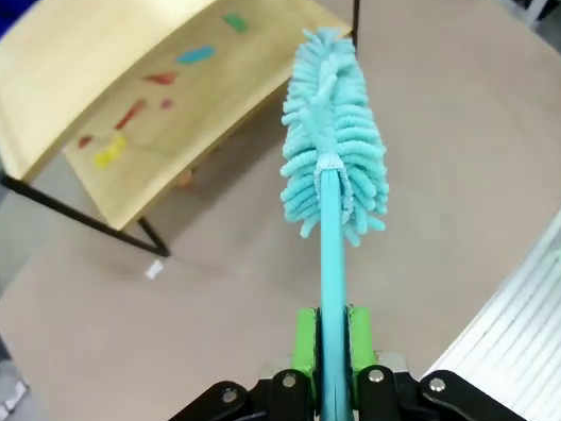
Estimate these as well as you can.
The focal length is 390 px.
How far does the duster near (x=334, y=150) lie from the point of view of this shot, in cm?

20.5

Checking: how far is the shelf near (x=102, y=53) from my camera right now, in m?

0.284

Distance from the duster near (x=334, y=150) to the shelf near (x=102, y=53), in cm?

22.0

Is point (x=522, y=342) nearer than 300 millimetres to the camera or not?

nope

